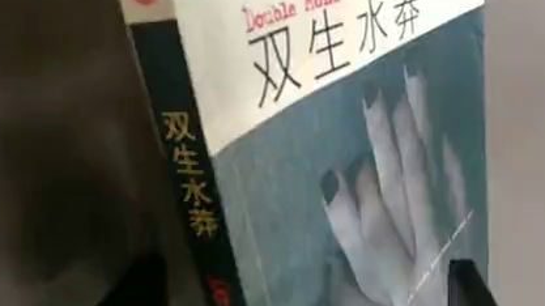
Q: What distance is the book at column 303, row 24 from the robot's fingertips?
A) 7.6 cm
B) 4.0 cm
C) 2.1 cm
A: A
